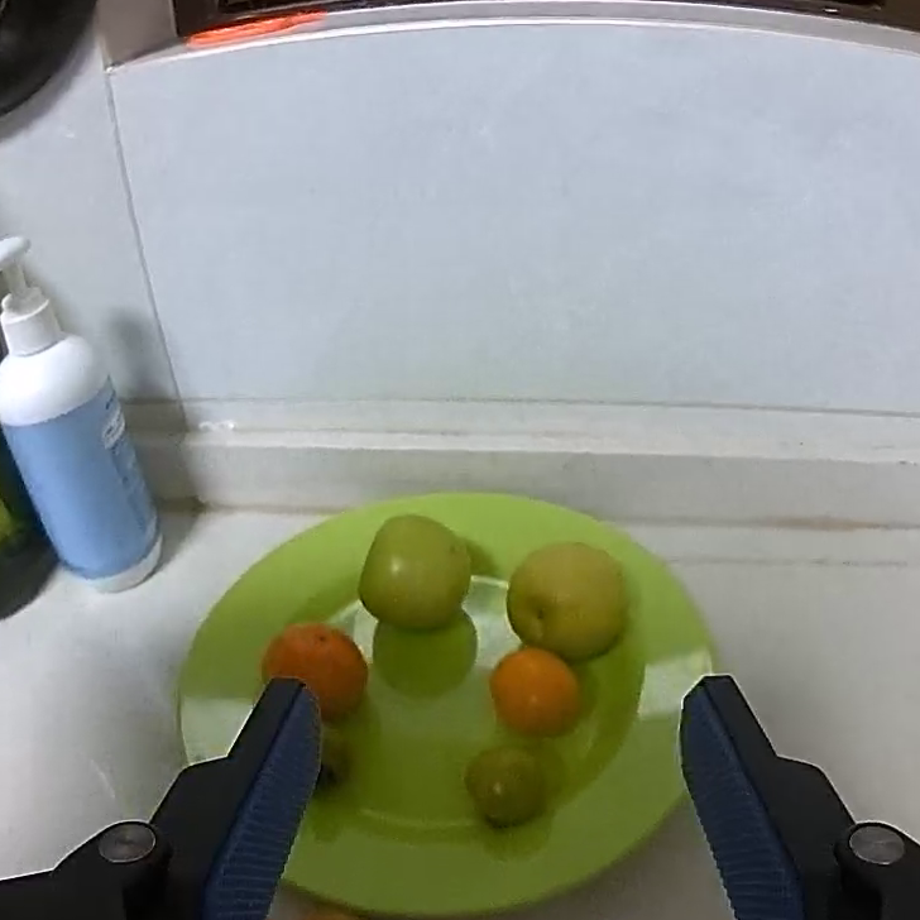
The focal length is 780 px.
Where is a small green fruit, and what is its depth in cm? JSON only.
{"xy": [506, 784], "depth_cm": 25.5}
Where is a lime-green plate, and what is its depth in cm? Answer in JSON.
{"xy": [439, 875], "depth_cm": 23.8}
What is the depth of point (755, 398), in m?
0.374
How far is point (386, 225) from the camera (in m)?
0.339
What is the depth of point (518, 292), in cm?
35.4
